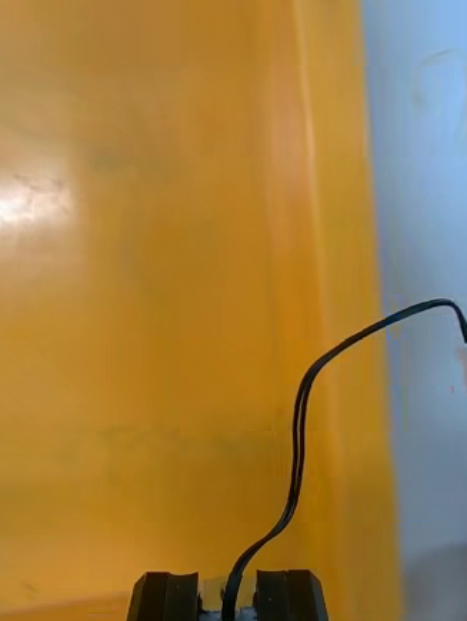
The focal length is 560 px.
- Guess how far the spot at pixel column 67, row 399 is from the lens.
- About 208mm.
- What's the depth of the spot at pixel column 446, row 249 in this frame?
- Approximately 212mm.
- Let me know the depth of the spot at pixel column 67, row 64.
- Looks like 192mm.
